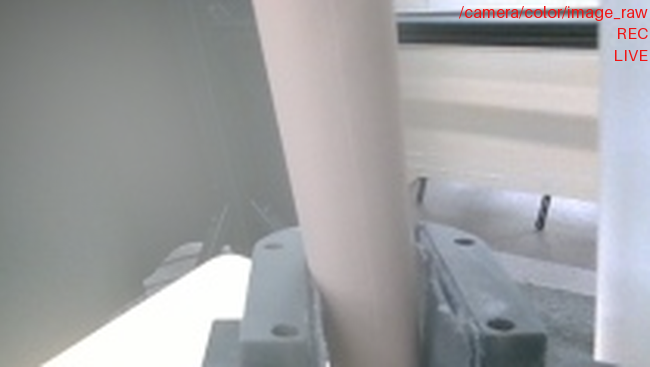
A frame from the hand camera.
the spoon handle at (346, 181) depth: 0.08 m
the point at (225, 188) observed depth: 1.76 m
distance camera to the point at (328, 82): 0.08 m
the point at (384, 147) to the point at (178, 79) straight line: 1.75 m
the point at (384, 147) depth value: 0.08 m
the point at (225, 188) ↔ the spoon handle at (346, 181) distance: 1.70 m
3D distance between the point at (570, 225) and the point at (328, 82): 1.94 m
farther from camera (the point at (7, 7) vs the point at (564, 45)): The point at (7, 7)
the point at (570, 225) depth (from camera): 1.89 m
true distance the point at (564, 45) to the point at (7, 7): 1.08 m
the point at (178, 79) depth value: 1.77 m
